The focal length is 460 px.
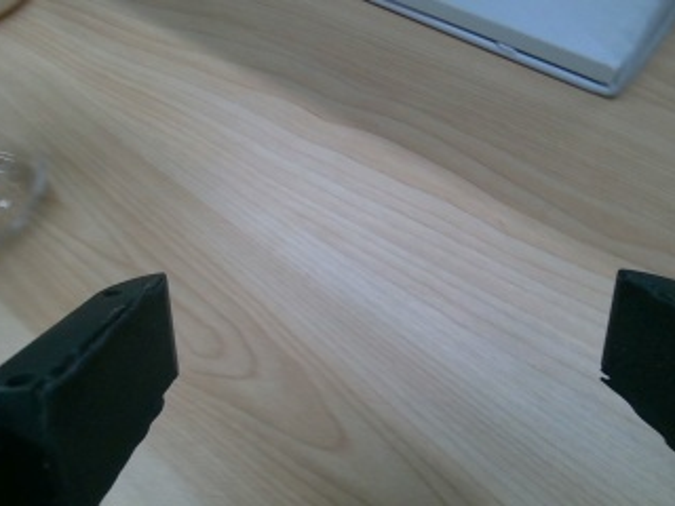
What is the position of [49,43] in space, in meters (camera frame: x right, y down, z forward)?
(-0.159, -0.116, 0.255)

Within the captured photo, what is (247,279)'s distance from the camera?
17.1cm

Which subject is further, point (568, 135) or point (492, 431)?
point (568, 135)

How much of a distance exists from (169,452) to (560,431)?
119 mm

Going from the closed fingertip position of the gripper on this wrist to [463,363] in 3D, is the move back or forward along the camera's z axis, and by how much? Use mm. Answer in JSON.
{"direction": "forward", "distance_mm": 40}

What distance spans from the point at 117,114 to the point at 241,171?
7.4 cm

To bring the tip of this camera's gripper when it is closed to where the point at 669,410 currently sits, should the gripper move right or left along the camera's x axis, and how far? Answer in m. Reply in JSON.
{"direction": "right", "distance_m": 0.043}

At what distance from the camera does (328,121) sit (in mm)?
215

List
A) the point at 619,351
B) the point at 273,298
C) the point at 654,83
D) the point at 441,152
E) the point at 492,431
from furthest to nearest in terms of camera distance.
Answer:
the point at 654,83, the point at 441,152, the point at 273,298, the point at 492,431, the point at 619,351

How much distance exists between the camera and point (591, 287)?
6.51 inches

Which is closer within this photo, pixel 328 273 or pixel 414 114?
pixel 328 273

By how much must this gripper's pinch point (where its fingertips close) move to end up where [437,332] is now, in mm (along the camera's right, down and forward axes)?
(23, 21, 46)

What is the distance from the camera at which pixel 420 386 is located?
0.148 metres

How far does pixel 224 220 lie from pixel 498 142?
0.126m

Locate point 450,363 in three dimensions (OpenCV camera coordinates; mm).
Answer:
(38, 37, 152)

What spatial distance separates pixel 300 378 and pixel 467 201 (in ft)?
0.322

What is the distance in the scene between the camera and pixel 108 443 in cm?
6.8

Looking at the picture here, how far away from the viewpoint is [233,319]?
0.533 ft

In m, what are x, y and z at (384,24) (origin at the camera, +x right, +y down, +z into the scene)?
(0.027, -0.128, 0.254)

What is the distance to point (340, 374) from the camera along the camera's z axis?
0.496ft

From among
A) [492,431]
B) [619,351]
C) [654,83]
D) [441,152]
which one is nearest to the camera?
[619,351]

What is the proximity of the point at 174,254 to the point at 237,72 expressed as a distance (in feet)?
0.360

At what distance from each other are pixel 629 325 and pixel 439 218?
0.108 m

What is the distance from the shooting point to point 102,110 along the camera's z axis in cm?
22.3

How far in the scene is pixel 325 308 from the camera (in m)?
0.164

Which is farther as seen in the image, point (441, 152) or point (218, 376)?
point (441, 152)

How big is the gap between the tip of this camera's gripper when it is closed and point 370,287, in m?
0.057
